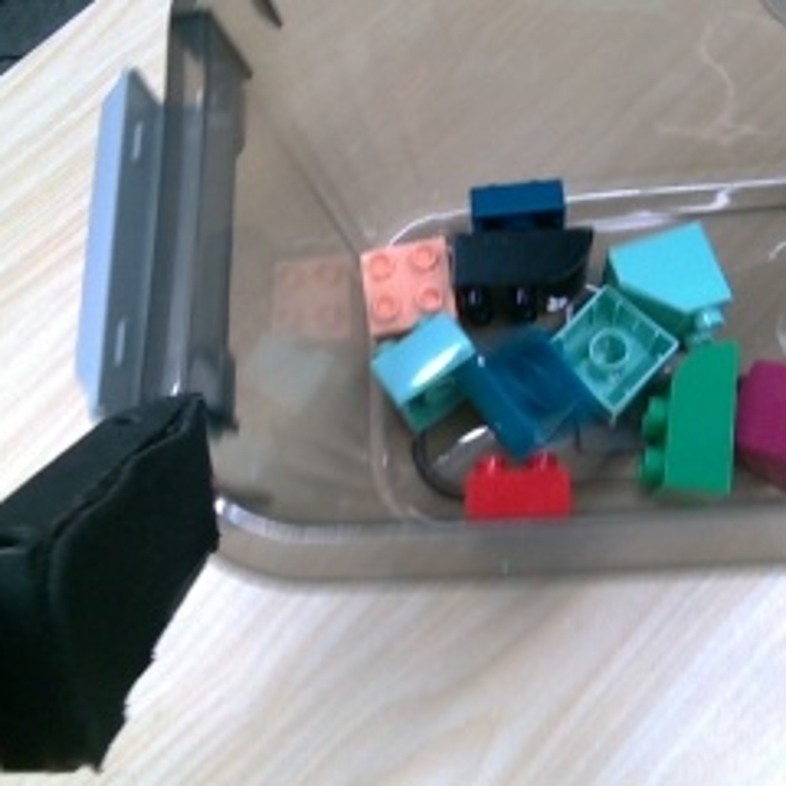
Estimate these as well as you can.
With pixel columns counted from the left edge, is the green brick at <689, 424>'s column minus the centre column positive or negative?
Positive

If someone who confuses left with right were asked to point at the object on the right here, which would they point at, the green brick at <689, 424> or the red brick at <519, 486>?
The red brick

